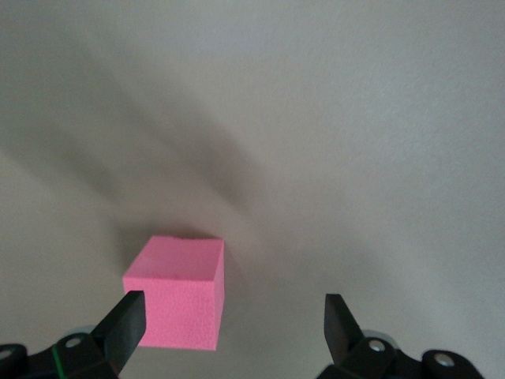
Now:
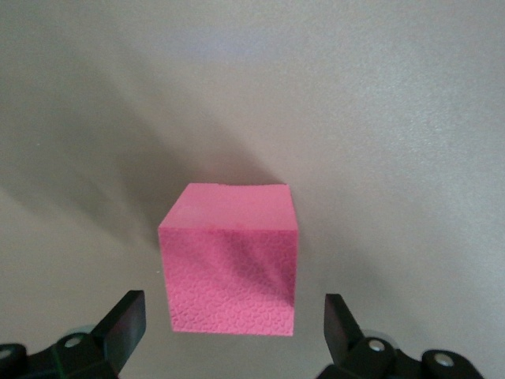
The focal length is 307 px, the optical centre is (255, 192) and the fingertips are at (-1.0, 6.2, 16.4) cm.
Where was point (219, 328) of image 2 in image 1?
[165, 344]
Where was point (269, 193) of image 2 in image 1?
[207, 247]
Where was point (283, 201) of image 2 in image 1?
[215, 255]
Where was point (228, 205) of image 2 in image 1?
[173, 259]
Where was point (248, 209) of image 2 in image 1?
[185, 263]
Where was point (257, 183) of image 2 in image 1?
[201, 237]
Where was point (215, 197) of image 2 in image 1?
[168, 250]
